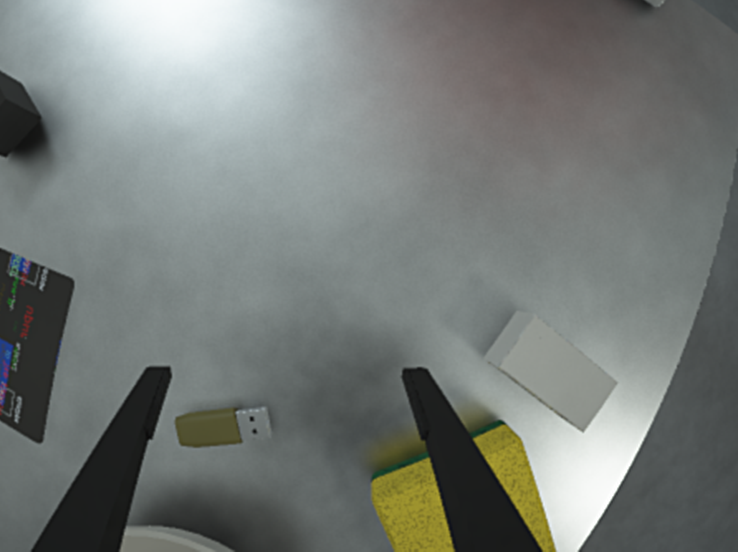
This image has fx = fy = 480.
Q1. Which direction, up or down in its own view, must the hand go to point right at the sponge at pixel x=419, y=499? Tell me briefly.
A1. Nudge it down.

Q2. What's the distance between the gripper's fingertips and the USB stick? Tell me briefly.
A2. About 5.3 centimetres.

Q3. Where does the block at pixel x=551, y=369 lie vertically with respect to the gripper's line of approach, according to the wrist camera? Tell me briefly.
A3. Should be 0.5 centimetres down.

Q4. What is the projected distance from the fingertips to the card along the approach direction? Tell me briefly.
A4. The card is 5.2 centimetres ahead.

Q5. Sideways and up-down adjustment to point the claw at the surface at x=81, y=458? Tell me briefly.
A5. Translate 9.8 centimetres left and 7.4 centimetres down.

